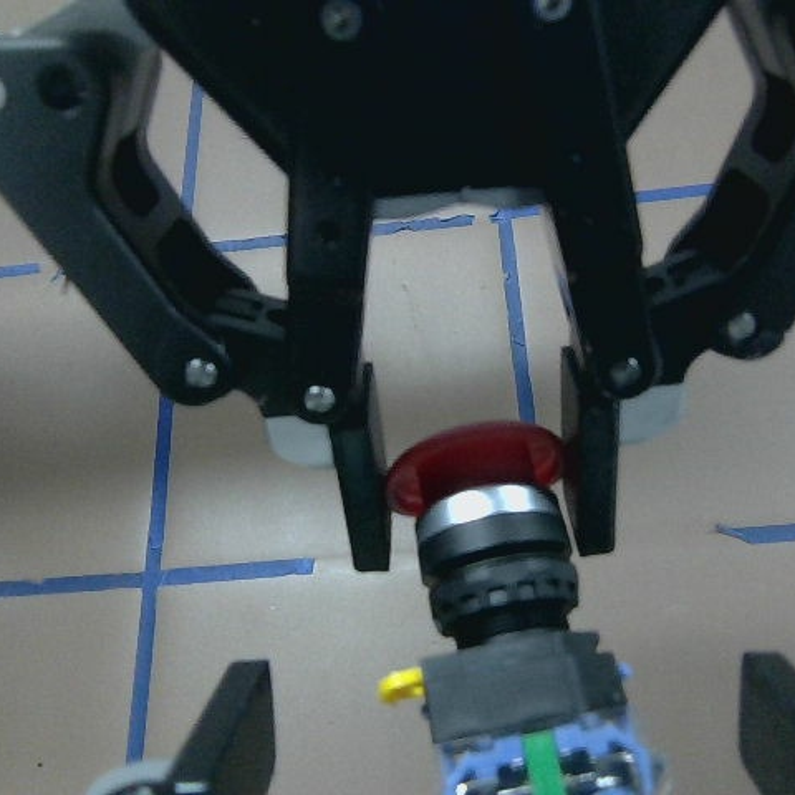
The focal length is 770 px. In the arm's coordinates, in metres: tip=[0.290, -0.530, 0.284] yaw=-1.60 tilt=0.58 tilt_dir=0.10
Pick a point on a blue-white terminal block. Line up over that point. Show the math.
Blue-white terminal block: at (532, 754)
Going straight down, the gripper lands at: (500, 674)
Error right in the picture ≈ 0.005 m
Error up in the picture ≈ -0.017 m
Picture right, in the arm's axes = (cos(yaw), sin(yaw)) = (cos(-1.60), sin(-1.60)) = (-0.029, -1.000)
Picture up, in the arm's axes = (-sin(yaw), cos(yaw)) = (1.000, -0.029)
Move = error right × picture right + error up × picture up = 0.005 × (-0.029, -1.000) + (-0.017) × (1.000, -0.029) = (-0.017, -0.005) m
Goal = tip + move = (0.290, -0.530) + (-0.017, -0.005) = (0.273, -0.535) m
Length of the move = √((-0.017)² + (-0.005)²) = 0.018 m
Already lined up (within 0.02 m)? 0.018 < 0.02, so yes
